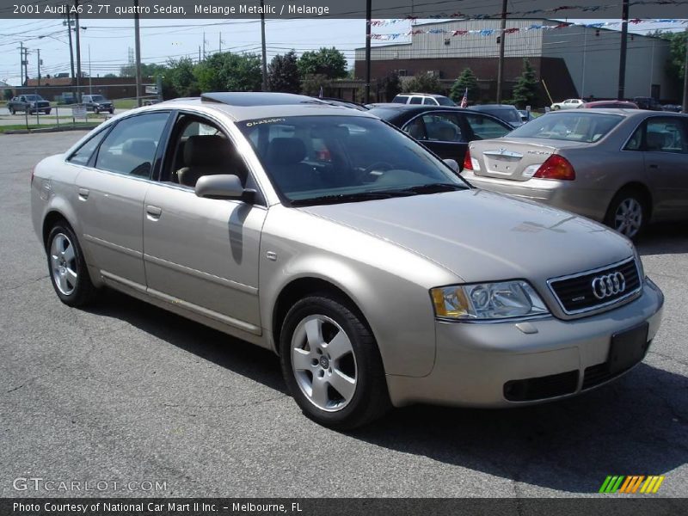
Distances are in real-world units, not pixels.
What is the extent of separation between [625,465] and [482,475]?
0.67 metres

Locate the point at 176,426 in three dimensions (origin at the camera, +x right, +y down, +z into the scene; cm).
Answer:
(-85, 85, 394)

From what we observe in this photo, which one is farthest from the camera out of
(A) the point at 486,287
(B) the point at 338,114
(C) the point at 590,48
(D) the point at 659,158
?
(C) the point at 590,48

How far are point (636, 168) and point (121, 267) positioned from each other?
19.2 feet

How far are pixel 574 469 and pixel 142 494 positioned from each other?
74.6 inches

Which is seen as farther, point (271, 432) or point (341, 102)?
point (341, 102)

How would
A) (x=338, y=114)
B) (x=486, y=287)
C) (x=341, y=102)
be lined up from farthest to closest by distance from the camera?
1. (x=341, y=102)
2. (x=338, y=114)
3. (x=486, y=287)

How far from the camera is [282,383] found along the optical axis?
457cm

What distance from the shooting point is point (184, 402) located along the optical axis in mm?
4254

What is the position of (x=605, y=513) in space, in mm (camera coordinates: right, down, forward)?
(1046, 1022, 3109)

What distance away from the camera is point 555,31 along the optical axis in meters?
76.0

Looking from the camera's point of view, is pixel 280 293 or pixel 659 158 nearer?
pixel 280 293

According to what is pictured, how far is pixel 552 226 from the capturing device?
13.5ft

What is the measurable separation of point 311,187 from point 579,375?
1817 millimetres

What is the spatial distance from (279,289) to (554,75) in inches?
3049

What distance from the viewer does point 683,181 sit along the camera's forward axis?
8.88m

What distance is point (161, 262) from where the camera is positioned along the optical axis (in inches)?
193

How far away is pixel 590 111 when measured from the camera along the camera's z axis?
9.16 meters

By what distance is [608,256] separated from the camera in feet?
12.7

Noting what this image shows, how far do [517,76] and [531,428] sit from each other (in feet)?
252

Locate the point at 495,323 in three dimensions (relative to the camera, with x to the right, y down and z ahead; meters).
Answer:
(0.66, 0.28, 3.36)

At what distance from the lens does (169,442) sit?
375 cm

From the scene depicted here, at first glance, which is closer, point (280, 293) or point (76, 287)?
point (280, 293)
